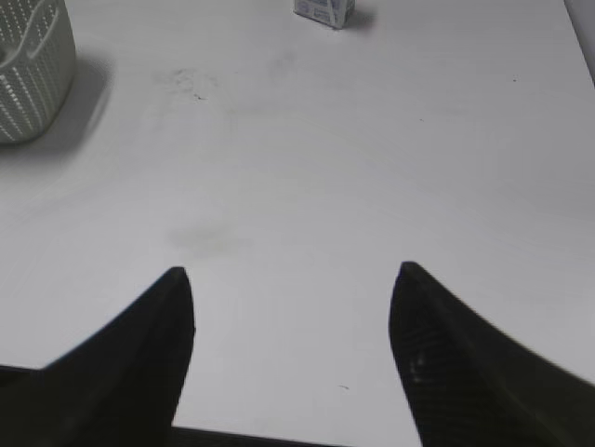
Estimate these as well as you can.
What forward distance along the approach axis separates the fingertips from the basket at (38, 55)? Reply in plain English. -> Approx. 286 millimetres.
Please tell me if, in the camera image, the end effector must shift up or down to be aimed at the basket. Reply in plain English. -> Move up in the image.
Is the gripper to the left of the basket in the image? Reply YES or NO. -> NO
